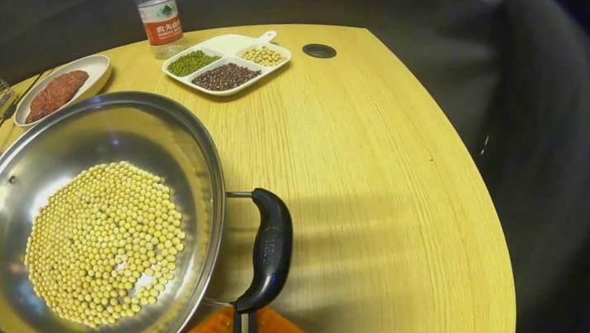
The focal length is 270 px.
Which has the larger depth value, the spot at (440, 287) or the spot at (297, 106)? the spot at (297, 106)
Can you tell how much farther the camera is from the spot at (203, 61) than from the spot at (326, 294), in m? 0.177 m
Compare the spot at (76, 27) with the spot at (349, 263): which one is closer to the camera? the spot at (349, 263)
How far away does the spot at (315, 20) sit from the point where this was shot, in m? 0.493 m
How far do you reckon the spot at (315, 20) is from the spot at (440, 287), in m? 0.562 m
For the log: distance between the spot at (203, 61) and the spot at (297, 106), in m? 0.172 m
